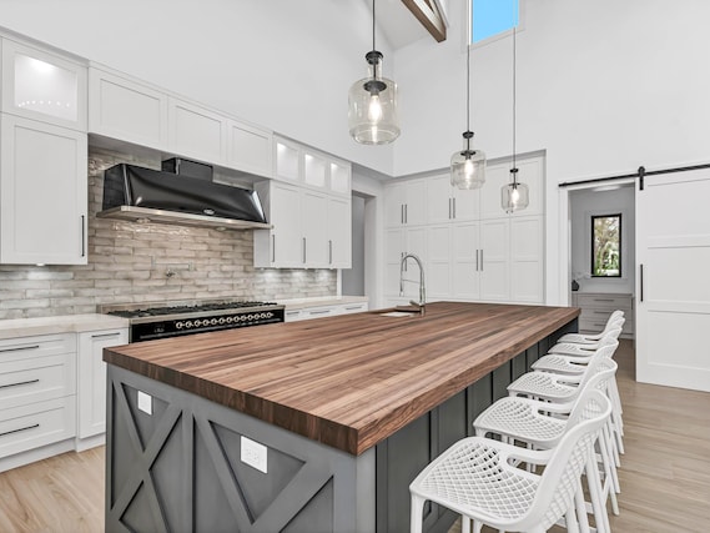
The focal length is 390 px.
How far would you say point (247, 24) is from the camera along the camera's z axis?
4179 millimetres

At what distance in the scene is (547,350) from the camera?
3458 millimetres

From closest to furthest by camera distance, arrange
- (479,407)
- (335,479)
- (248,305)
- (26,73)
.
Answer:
(335,479) < (479,407) < (26,73) < (248,305)

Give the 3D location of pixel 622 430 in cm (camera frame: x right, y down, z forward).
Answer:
(198, 121, 285)

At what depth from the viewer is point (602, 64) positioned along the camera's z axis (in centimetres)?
453

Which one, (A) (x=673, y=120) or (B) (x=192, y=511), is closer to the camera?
(B) (x=192, y=511)

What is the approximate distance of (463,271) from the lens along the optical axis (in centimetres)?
571

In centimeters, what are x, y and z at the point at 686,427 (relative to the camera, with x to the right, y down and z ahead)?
(261, 127, 300)

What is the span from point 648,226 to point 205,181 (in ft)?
15.2

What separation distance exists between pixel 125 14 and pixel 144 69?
399 mm

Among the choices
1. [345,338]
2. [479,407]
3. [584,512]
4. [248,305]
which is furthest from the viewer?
[248,305]

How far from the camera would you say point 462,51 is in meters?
5.71

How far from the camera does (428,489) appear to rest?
1.07m

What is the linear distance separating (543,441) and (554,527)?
2.80 ft

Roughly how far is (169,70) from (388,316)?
285cm

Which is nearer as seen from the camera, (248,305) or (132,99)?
(132,99)

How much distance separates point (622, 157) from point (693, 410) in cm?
270

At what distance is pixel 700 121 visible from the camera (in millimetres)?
3938

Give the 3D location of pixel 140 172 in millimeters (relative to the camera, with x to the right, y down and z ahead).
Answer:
(-1673, -730, 3138)

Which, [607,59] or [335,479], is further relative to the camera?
[607,59]

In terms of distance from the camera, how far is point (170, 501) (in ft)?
4.49

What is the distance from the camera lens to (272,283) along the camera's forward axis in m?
4.84

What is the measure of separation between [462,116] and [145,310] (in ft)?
15.6
